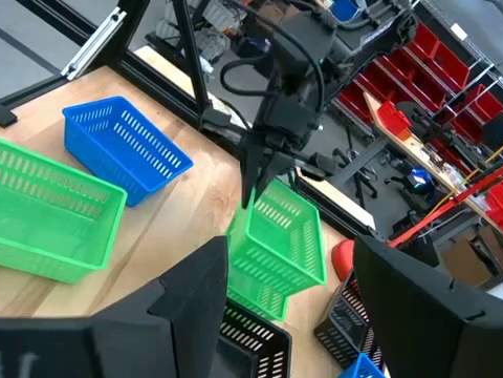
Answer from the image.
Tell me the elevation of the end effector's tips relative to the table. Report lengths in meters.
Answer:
0.287m.
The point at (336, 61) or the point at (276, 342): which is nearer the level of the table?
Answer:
The point at (276, 342).
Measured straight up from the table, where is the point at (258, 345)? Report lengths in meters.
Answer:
0.020m.
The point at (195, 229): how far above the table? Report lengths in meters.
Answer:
0.000m.
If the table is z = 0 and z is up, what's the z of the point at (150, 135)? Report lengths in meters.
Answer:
0.042m.
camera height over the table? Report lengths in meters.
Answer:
0.349m.
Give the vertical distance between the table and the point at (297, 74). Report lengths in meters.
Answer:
0.256m.
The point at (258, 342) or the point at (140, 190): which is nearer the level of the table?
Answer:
The point at (258, 342).
